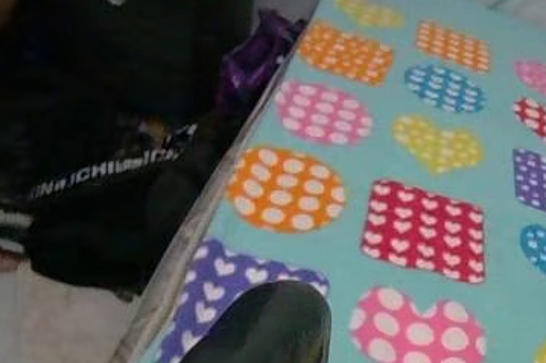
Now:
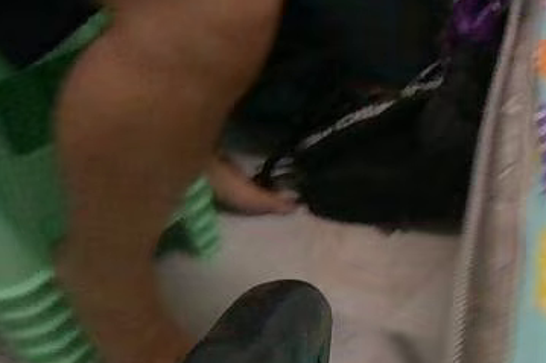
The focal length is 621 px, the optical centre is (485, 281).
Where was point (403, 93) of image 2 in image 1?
[147, 155]
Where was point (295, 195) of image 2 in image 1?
[17, 249]
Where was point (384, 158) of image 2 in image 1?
[118, 223]
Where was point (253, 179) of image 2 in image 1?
out of view
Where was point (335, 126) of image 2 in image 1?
[69, 179]
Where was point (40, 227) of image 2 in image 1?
out of view
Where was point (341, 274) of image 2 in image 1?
[55, 346]
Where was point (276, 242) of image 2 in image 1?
out of view
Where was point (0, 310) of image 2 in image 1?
out of view
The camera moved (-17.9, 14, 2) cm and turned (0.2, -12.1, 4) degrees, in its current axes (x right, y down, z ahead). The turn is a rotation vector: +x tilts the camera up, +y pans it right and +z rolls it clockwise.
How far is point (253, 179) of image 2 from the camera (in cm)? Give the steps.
Match in image 1: out of view, so can't triangulate
Estimated depth ≈ 99.4 cm
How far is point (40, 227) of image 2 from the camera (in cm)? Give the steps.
Match in image 1: out of view, so can't triangulate
Estimated depth ≈ 66.1 cm
